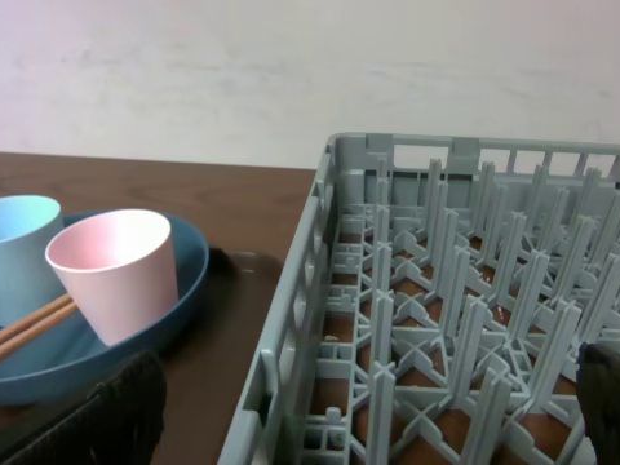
<question>The wooden chopstick at (1, 342): still ahead of the fingertips after they advance 4 inches in the direction they face?</question>
<answer>yes</answer>
<question>Camera view: the wooden chopstick at (1, 342) left or right of the gripper?</question>
<answer>left</answer>
